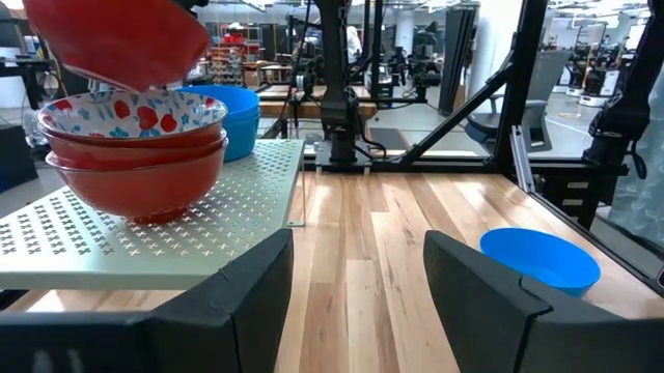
From the viewpoint of this photo, the blue bowl seen at 540,257 is 0.42m away.
From the camera's viewpoint, the farther of the stand seen at 156,238 and the point at 592,40 is the point at 592,40.
Checking the point at 396,116 against the point at 383,83, the farther from the camera turns out to be the point at 396,116.
The point at 20,126 appears at a camera distance of 3.05m.
Of the point at 250,118 and the point at 556,202, the lower depth value goes to the point at 250,118.
Measured from the camera, the point at 535,94 is 2.14m away.
